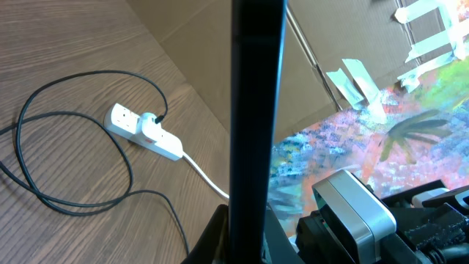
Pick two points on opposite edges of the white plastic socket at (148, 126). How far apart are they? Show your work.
Physical span ≈ 7.2 cm
Edge pixels: (140, 144), (154, 114)
Span in pixels = √((154 − 140)² + (144 − 114)²) = 33 px
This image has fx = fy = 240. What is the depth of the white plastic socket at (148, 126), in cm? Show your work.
Distance from the camera = focal length × physical span / span in pixels = 240 × 7.2 / 33 = 52.4 cm
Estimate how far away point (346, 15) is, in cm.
79.3
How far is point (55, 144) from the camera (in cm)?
37.6
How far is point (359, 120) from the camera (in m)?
0.988
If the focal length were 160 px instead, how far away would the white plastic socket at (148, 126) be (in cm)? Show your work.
Distance from the camera = focal length × physical span / span in pixels = 160 × 7.2 / 33 = 34.9 cm
